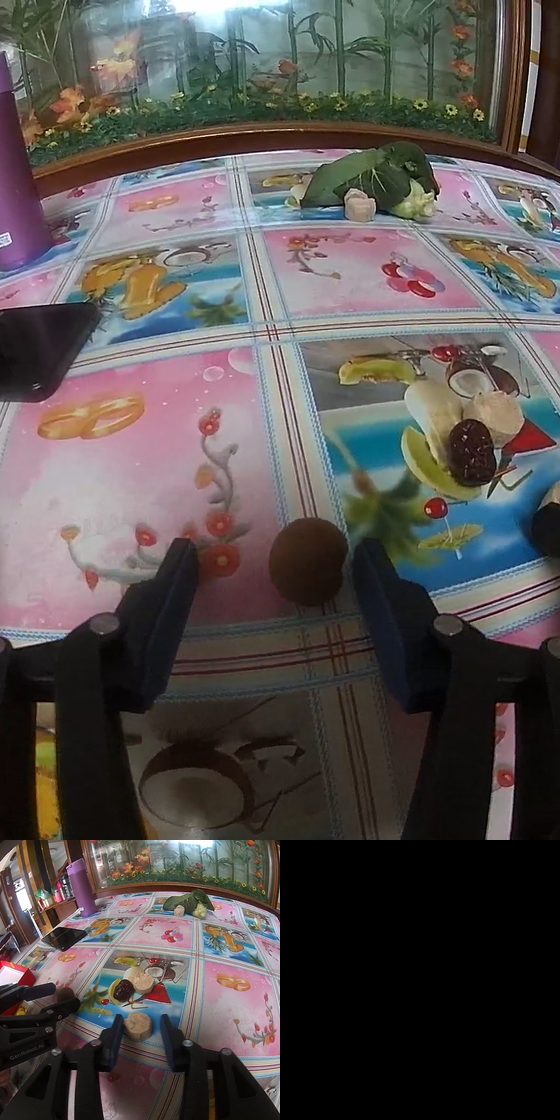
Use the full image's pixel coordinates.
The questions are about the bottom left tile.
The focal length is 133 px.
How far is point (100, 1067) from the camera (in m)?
0.06
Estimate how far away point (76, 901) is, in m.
0.36
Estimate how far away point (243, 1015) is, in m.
0.12
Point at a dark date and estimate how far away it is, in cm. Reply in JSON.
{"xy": [123, 989], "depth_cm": 14.4}
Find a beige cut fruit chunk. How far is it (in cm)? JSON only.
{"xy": [138, 1028], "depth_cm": 11.4}
